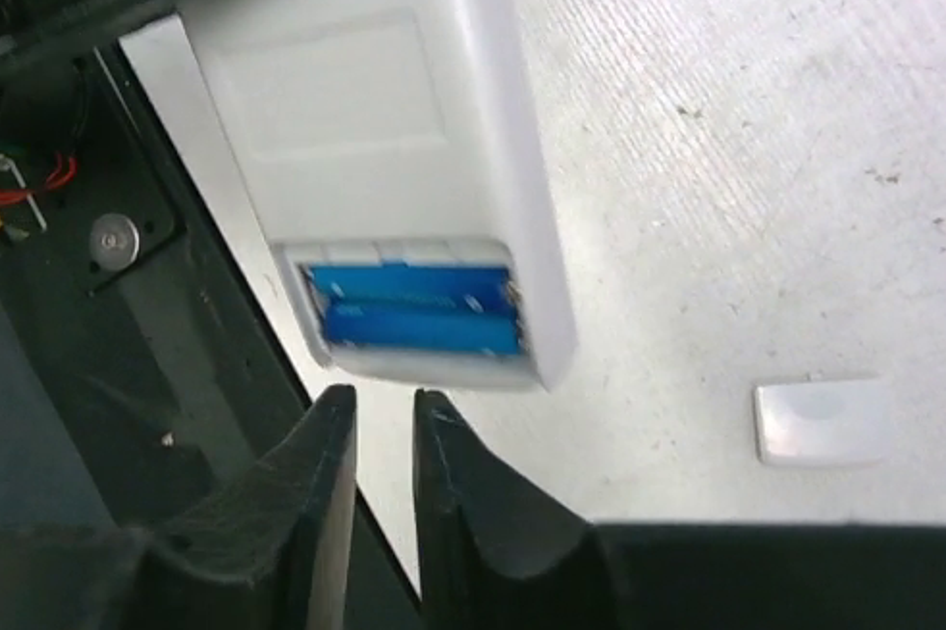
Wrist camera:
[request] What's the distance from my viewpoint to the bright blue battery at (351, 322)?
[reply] about 14.2 centimetres
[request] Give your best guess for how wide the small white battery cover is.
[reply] about 3.5 centimetres
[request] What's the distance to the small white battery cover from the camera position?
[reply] about 30.8 centimetres
